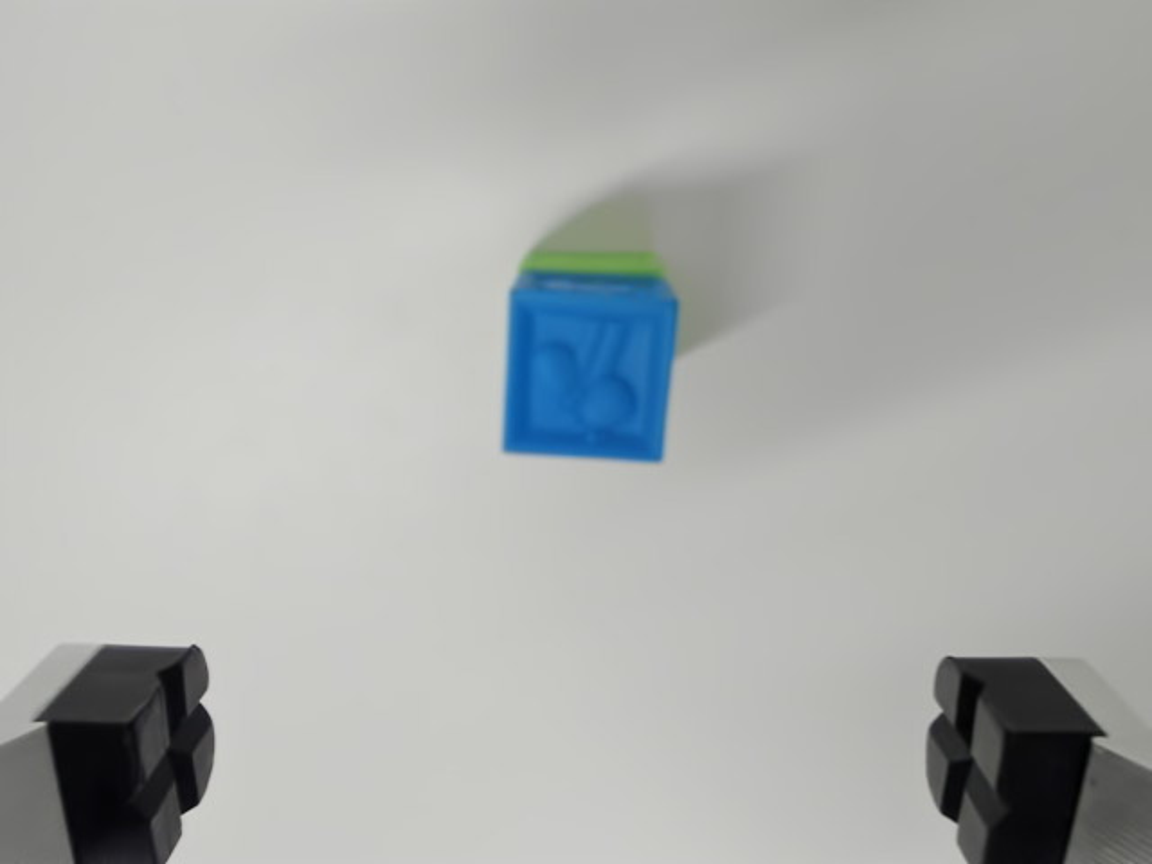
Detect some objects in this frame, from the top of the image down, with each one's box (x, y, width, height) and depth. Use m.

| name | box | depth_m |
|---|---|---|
| green block | [522, 250, 142, 27] | 0.351 |
| blue block | [504, 272, 173, 189] | 0.292 |

